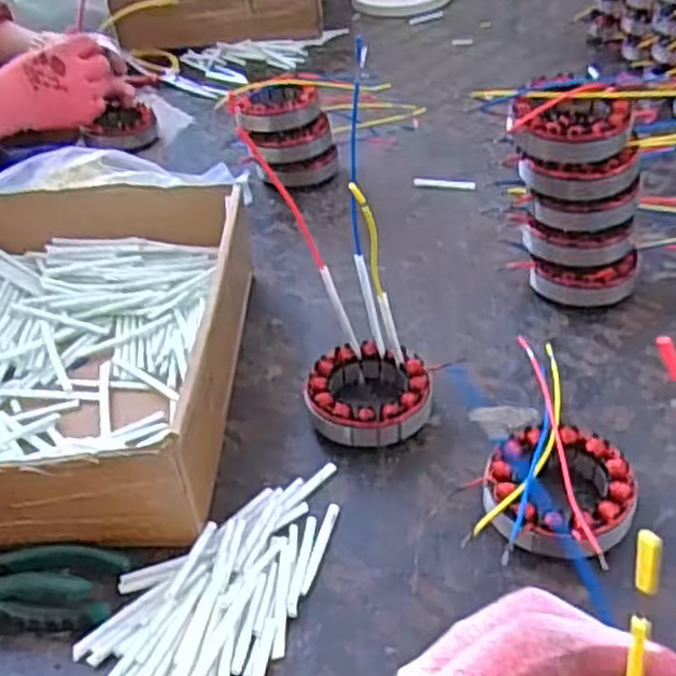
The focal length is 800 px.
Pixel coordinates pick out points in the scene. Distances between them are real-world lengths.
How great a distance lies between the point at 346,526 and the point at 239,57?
32.77 inches

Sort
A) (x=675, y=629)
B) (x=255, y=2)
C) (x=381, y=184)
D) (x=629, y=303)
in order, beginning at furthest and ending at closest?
(x=255, y=2)
(x=381, y=184)
(x=629, y=303)
(x=675, y=629)

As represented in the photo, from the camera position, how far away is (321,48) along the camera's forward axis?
114.5 centimetres

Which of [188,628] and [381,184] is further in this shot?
[381,184]

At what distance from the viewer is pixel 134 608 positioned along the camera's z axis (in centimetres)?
44.6

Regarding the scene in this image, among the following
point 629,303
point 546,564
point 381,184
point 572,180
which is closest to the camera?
point 546,564

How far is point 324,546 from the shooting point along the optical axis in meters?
0.47

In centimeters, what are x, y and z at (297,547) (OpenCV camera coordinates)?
(-2.4, 12.5, 47.3)

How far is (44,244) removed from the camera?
697mm

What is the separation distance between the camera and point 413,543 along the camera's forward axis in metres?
0.47

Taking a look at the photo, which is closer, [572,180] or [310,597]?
[310,597]

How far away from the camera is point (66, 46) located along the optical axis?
82.9 centimetres

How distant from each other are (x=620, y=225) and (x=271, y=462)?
328 millimetres

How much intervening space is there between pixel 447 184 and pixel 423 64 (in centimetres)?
33.4

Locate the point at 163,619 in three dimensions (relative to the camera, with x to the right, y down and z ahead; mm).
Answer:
(-96, 154, 434)

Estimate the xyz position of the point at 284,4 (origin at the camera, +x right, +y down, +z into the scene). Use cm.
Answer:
(-7.4, -46.6, 113.6)

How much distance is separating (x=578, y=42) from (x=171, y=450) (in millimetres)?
921

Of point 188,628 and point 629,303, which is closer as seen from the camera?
point 188,628

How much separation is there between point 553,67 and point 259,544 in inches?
32.31

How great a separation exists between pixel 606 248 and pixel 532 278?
0.207ft

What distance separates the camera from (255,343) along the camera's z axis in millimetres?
636

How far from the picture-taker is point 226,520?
19.02 inches

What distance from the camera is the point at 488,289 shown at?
682 mm
